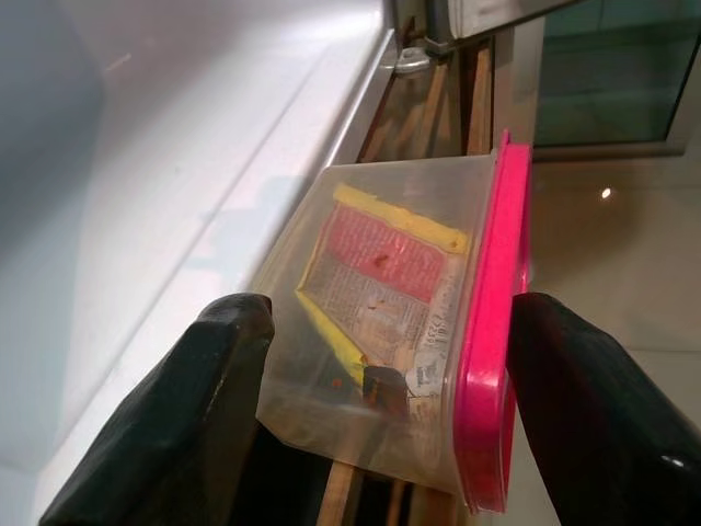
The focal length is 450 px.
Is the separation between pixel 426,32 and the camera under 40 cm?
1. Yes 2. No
1.
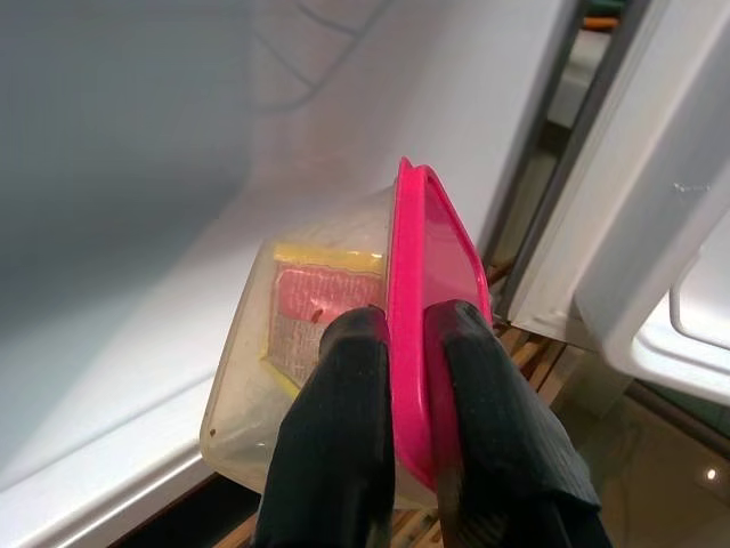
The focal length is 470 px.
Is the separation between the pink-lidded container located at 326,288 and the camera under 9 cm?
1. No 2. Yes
1.
